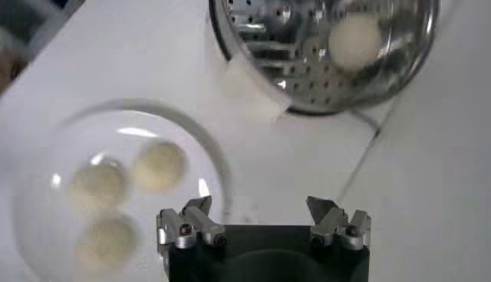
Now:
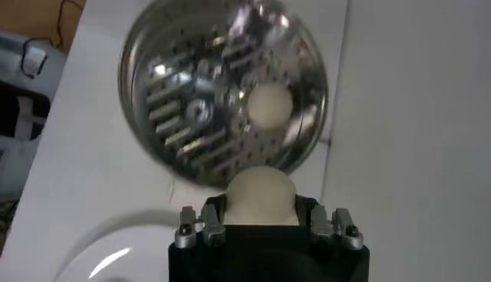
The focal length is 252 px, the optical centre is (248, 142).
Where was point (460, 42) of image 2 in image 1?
out of view
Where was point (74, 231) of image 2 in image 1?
[99, 108]
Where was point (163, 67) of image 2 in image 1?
out of view
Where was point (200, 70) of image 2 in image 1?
out of view
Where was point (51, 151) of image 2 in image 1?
[99, 15]
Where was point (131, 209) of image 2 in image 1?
[164, 107]
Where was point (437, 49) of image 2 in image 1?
out of view
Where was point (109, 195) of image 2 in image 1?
[145, 83]
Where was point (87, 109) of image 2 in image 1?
out of view
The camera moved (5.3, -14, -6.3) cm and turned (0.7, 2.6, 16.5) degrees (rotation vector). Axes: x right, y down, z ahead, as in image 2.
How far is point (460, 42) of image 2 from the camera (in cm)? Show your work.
Match in image 1: out of view, so can't triangulate
Depth ~ 48.8 cm
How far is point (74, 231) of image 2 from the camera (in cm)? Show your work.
Match in image 1: (99, 108)
Lens distortion: small
With the camera's turn undone = (99, 108) rotated by (-0.7, -2.6, -16.5) degrees = (80, 157)
Parallax in y = 157 - 231 = -74 px
Pixels from centre = 157 - 142 = 15 px
Depth = (focal length * move down - pixels from centre * move ahead) / parallax = (252 * (-14) - 15 * (-6.3)) / (-74) = (-3528 - (-94.5)) / (-74) = -3433.5 / (-74) = 46.4 cm
